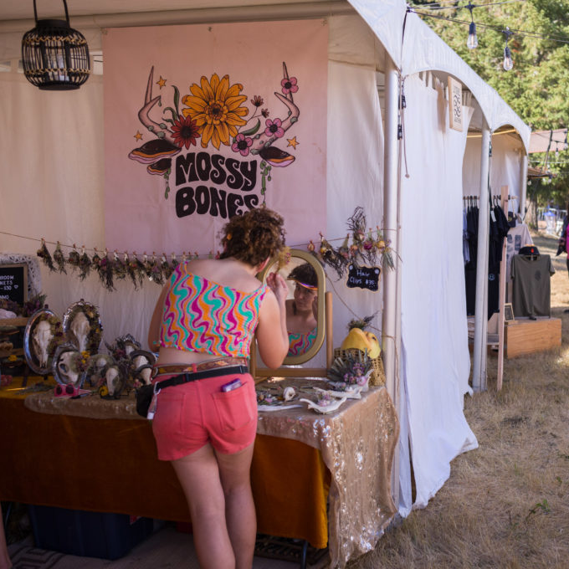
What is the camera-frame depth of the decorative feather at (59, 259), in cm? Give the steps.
Edge pixels: (56, 243), (65, 272)
Actual size across the view ~ 19.1 cm
Apparent size = sqrt((65 - 56)**2 + (272 - 243)**2) = 30 px
Focal length ~ 670 px
Depth = focal length * actual size / apparent size = 670 * 19.1 / 30 = 426.6 cm
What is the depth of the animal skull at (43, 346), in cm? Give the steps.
Edge pixels: (38, 322), (45, 367)
Actual size across the view ~ 24.3 cm
Apparent size = sqrt((45 - 38)**2 + (367 - 322)**2) = 46 px
Depth = focal length * actual size / apparent size = 670 * 24.3 / 46 = 353.9 cm
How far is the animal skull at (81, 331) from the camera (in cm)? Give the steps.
Edge pixels: (75, 314), (87, 347)
Actual size across the view ~ 19.5 cm
Apparent size = sqrt((87 - 75)**2 + (347 - 314)**2) = 35 px
Depth = focal length * actual size / apparent size = 670 * 19.5 / 35 = 373.3 cm
